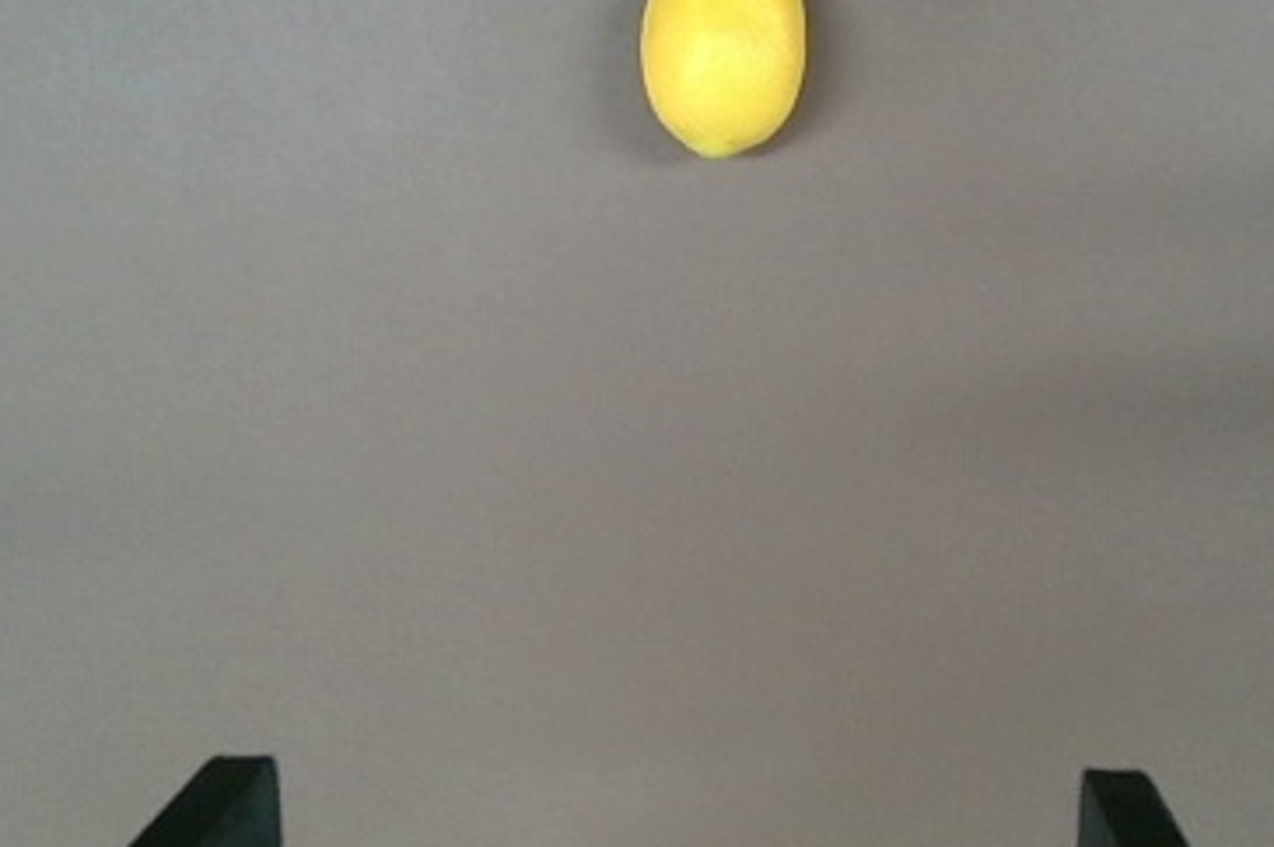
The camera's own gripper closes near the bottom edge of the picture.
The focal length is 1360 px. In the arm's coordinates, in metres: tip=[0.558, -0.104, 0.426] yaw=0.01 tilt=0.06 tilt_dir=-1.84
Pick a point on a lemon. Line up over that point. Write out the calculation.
Lemon: at (722, 29)
Going straight down, the gripper lands at: (760, 321)
Error right in the image ≈ -0.010 m
Error up in the image ≈ 0.121 m
Image right, in the arm's axes = (cos(yaw), sin(yaw)) = (cos(0.01), sin(0.01)) = (1.000, 0.010)
Image up, in the arm's axes = (-sin(yaw), cos(yaw)) = (-0.010, 1.000)
Move = error right · image right + error up · image up = -0.010 · (1.000, 0.010) + 0.121 · (-0.010, 1.000) = (-0.011, 0.121) m
Goal = tip + move = (0.558, -0.104) + (-0.011, 0.121) = (0.547, 0.017) m
Distance to move = √((-0.011)² + 0.121²) = 0.121 m
Lined up to begin with (within 0.02 m)? 0.121 ≥ 0.02, so no
